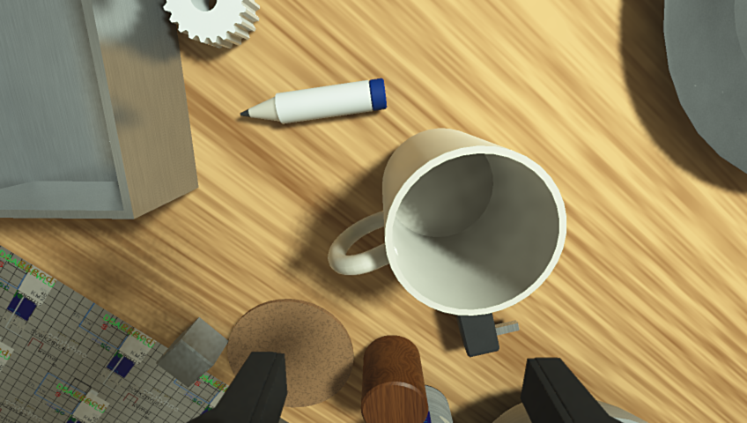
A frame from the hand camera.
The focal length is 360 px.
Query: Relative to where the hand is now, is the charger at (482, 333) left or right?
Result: right
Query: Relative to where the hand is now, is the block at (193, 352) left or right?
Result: left
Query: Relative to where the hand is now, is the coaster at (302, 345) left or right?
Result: left
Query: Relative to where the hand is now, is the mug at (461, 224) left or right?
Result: right
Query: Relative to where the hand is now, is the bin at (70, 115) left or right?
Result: left
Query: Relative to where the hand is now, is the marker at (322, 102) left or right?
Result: left
